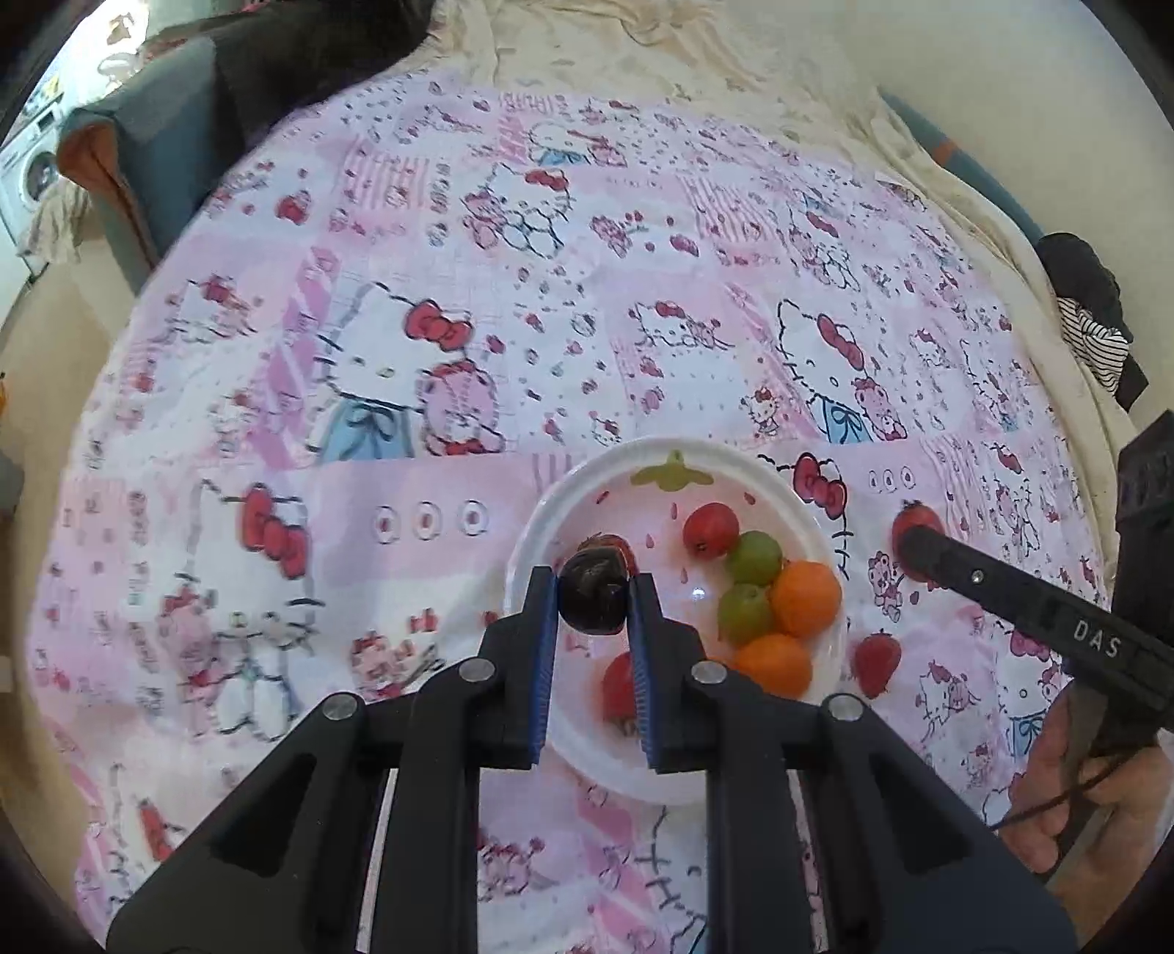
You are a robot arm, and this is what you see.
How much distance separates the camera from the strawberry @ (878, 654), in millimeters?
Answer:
219 millimeters
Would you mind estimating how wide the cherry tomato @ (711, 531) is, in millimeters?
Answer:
32 millimeters
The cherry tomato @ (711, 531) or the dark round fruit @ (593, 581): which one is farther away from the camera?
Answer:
the cherry tomato
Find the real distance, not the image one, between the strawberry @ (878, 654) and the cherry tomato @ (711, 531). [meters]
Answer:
0.138 meters
